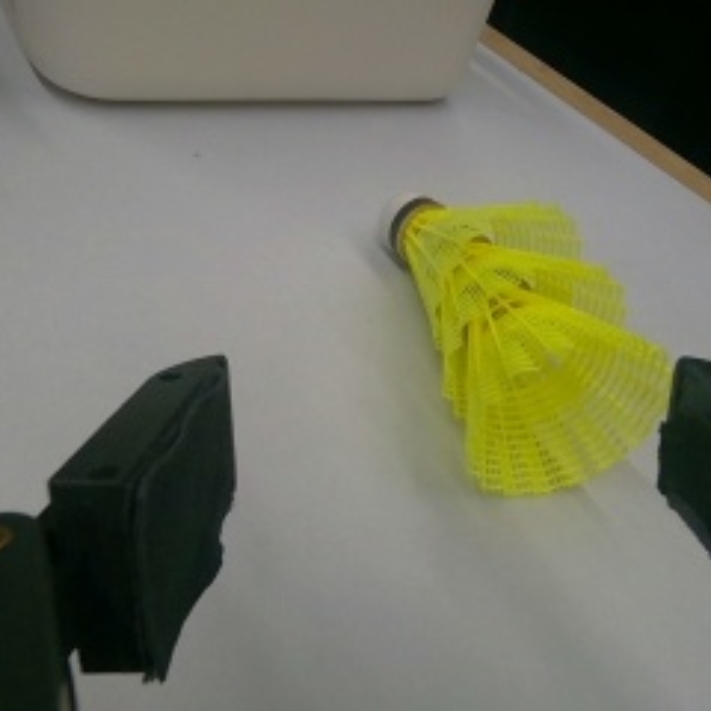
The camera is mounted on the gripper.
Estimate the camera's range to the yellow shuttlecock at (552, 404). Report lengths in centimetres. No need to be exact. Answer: Estimated at 21 cm.
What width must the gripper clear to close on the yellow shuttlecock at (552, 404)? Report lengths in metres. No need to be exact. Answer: Close to 0.06 m.
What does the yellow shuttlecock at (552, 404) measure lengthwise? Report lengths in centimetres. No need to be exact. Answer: My estimate is 10 cm.
